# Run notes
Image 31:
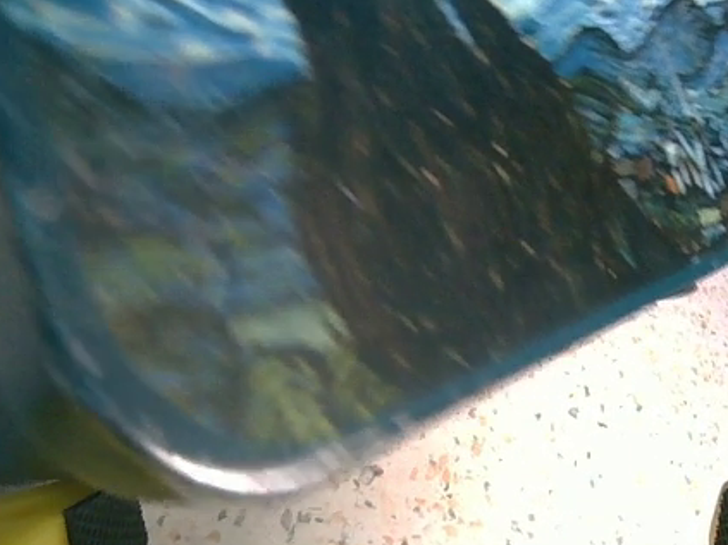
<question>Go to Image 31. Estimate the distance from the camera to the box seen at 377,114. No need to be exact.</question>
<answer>Somewhere near 7 cm.</answer>
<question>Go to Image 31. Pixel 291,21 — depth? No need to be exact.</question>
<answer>About 6 cm from the camera.</answer>
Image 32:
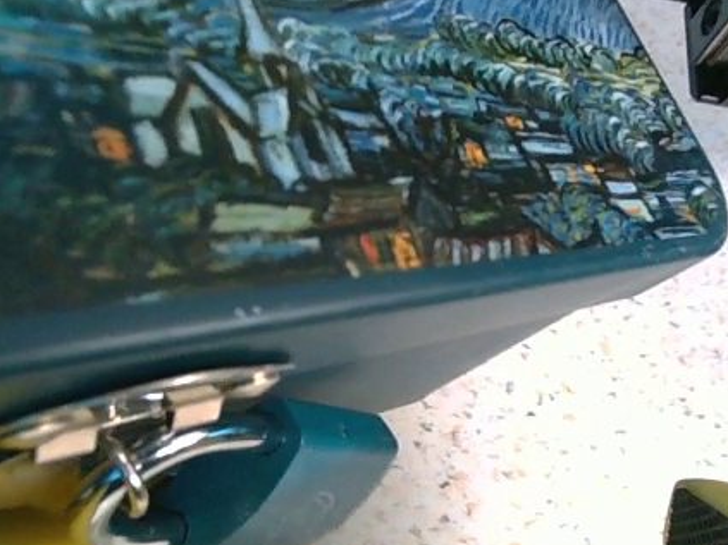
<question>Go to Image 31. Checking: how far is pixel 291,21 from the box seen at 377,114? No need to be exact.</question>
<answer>About 1 cm.</answer>
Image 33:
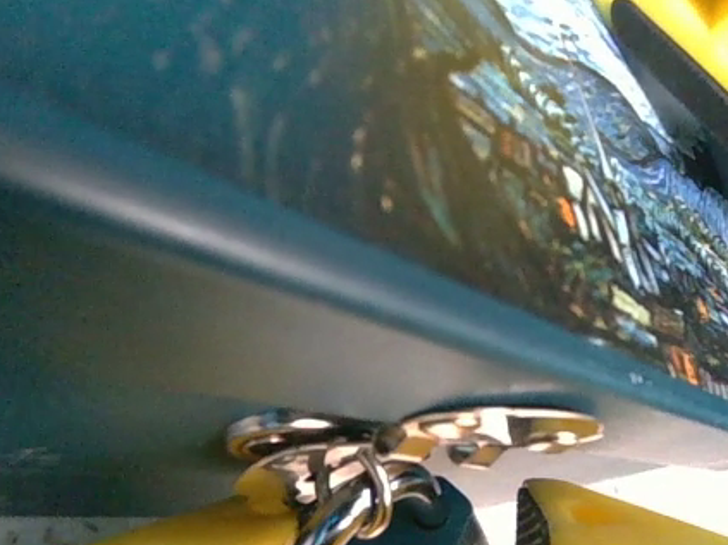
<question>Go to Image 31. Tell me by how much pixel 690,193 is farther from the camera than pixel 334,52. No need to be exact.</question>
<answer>3 cm behind.</answer>
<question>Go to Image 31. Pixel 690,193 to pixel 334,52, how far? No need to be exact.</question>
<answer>Around 6 cm.</answer>
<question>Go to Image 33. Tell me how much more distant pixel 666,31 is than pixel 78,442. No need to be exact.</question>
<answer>I'd say 3 cm.</answer>
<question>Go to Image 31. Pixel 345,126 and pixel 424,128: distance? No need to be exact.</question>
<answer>I get 1 cm.</answer>
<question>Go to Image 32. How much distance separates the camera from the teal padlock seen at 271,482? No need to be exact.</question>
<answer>Depth: 8 cm.</answer>
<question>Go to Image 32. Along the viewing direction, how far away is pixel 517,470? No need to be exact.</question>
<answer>15 cm.</answer>
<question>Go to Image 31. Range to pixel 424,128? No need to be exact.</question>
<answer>Maybe 7 cm.</answer>
